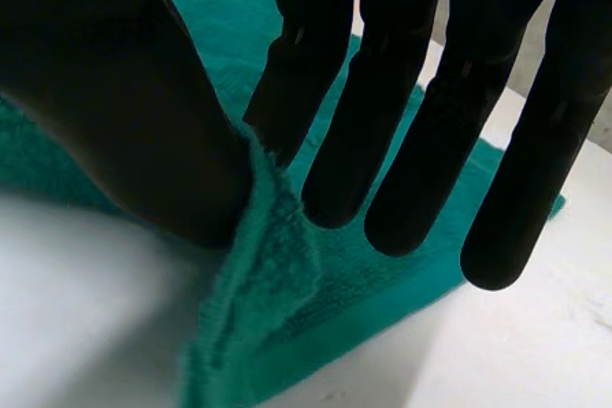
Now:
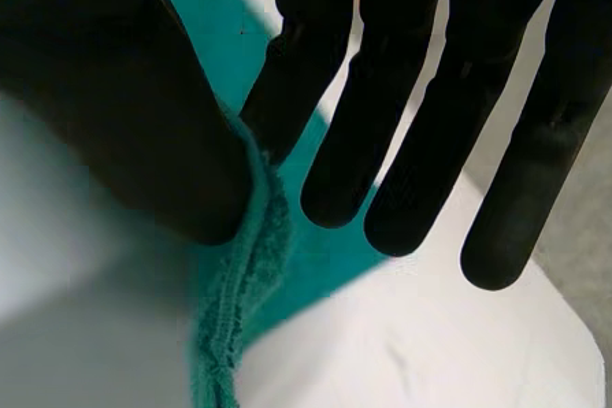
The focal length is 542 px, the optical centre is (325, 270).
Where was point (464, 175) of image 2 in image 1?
hidden
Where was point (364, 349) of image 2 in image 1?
[572, 320]
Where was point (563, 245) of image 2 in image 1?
out of view
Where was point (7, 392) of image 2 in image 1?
out of view
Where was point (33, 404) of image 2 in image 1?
out of view
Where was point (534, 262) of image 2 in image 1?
out of view
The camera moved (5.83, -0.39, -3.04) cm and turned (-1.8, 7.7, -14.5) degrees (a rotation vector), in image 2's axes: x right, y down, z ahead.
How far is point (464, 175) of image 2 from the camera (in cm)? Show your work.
Match in image 1: hidden, so can't triangulate
Estimated depth ~ 67.3 cm
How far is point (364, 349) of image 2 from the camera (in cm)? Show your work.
Match in image 1: (572, 320)
Lens distortion: small
Corrected for the turn = (572, 320) rotated by (1.8, -7.7, 14.5) degrees = (472, 349)
Disparity in x = 472 - 364 = 108 px
Pixels from centre = 472 - 325 = 147 px
Depth = (focal length * move right - pixels from centre * move ahead) / disparity = (542 * 5.83 - 147 * (-3.04)) / 108 = (3159.86 - (-446.88)) / 108 = 3606.74 / 108 = 33.4 cm
